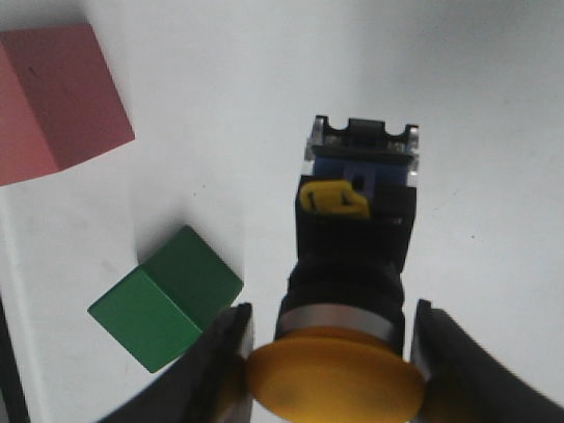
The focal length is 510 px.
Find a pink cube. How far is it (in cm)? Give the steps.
Location: (63, 117)
Endpoints: (54, 28), (67, 167)
Size in pixels = √((67 - 54)² + (167 - 28)²) = 140 px
Physical size ≈ 6.3 cm
Distance from the camera = focal length · physical size / size in pixels = 510 · 6.3 / 140 = 22.9 cm
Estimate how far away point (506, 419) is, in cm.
7.1
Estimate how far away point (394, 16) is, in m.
0.221
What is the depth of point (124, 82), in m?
0.263
